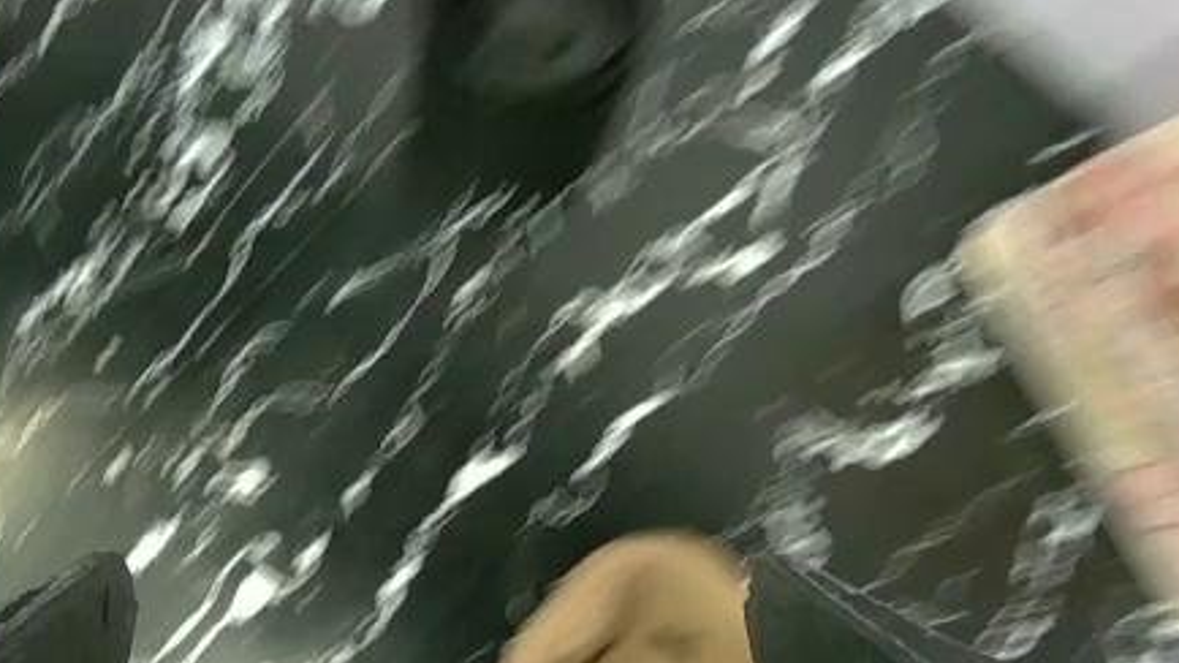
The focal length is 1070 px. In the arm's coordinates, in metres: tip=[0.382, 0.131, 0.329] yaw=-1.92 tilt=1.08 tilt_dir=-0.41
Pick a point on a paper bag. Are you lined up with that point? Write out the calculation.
Paper bag: pixel (1174, 376)
Where the gripper would land if lowered straight down: (368, 631)
Error right in the image ≈ 0.317 m
Error up in the image ≈ 0.093 m
Image right, in the arm's axes = (cos(yaw), sin(yaw)) = (cos(-1.92), sin(-1.92)) = (-0.342, -0.940)
Image up, in the arm's axes = (-sin(yaw), cos(yaw)) = (0.940, -0.342)
Move = error right × image right + error up × image up = 0.317 × (-0.342, -0.940) + 0.093 × (0.940, -0.342) = (-0.021, -0.330) m
Goal = tip + move = (0.382, 0.131) + (-0.021, -0.330) = (0.361, -0.199) m
Distance to move = √((-0.021)² + (-0.330)²) = 0.331 m
Lined up (within 0.02 m)? 0.331 ≥ 0.02, so no
